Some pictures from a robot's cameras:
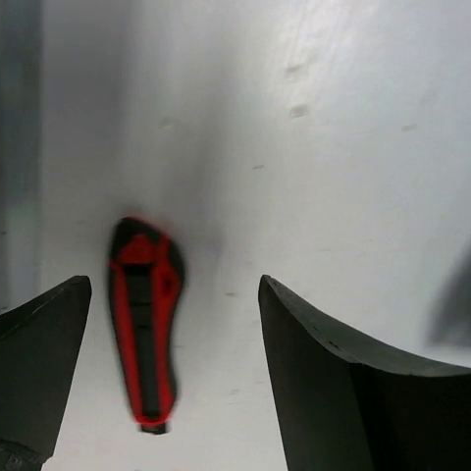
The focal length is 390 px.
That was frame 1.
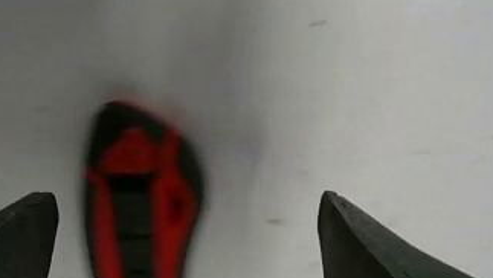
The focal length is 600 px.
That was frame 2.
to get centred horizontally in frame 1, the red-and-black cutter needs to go right.
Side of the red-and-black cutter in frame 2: left.
